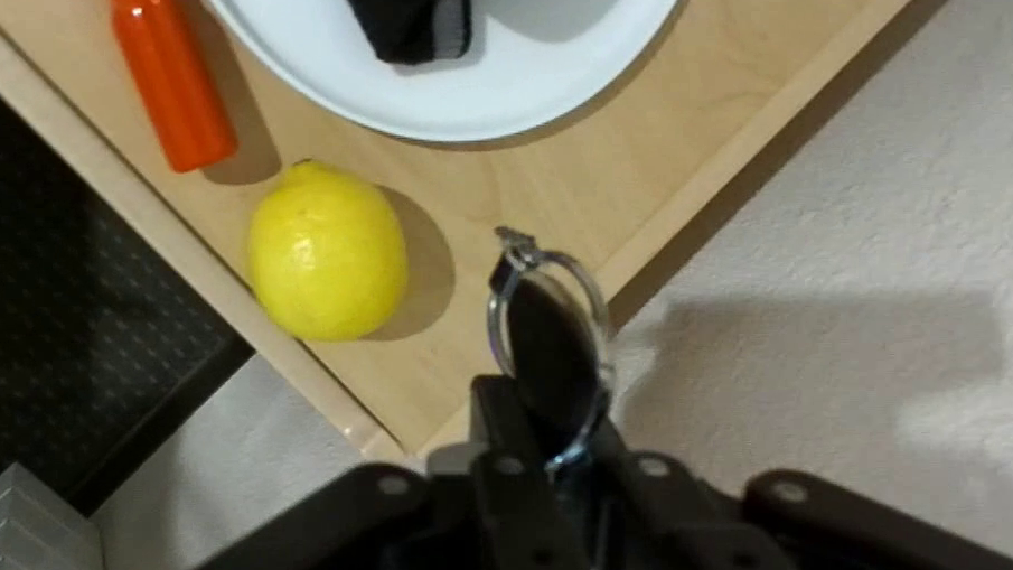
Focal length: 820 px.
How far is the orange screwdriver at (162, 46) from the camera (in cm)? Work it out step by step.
True size ≈ 2.8 cm
Edge pixels: (126, 62), (195, 33)
Size in pixels = √((195 - 126)² + (62 - 33)²) = 75 px
Distance = focal length · true size / size in pixels = 820 · 2.8 / 75 = 30.6 cm
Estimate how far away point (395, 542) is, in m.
0.113
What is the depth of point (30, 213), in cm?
102.1
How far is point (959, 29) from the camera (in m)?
0.573
